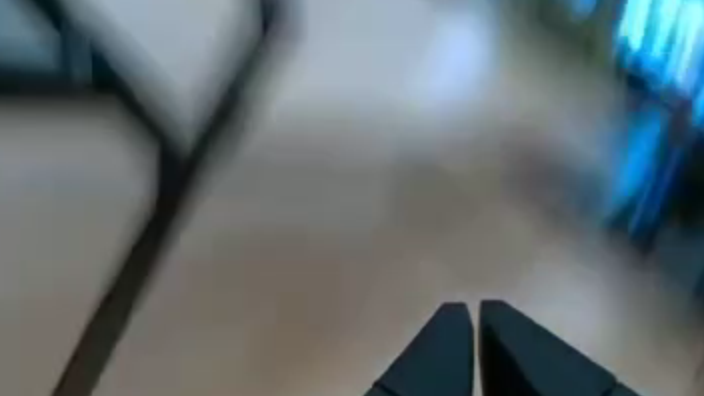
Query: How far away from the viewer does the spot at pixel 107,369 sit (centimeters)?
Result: It's roughly 26.8cm from the lens.
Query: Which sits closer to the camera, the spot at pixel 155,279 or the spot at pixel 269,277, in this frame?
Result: The spot at pixel 155,279 is closest.
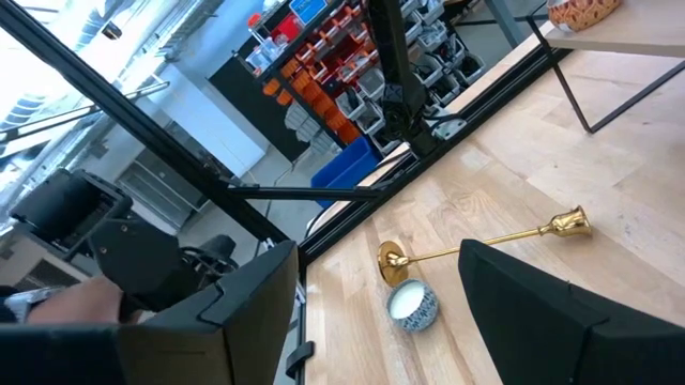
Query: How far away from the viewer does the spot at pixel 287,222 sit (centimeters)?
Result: It's roughly 334.5cm from the lens.
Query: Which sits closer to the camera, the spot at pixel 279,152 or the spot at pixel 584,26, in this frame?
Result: The spot at pixel 584,26 is closest.
